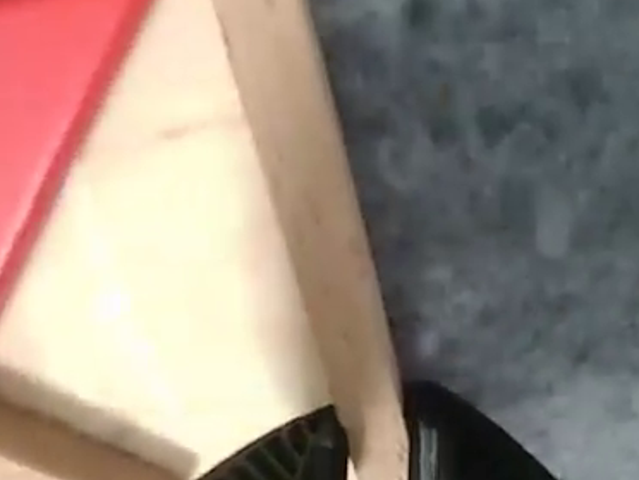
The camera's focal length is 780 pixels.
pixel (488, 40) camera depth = 0.093 m.
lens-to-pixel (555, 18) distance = 0.090 m.
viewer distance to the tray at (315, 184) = 0.102 m.
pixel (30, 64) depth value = 0.098 m.
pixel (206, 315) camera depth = 0.122 m.
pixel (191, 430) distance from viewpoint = 0.130 m.
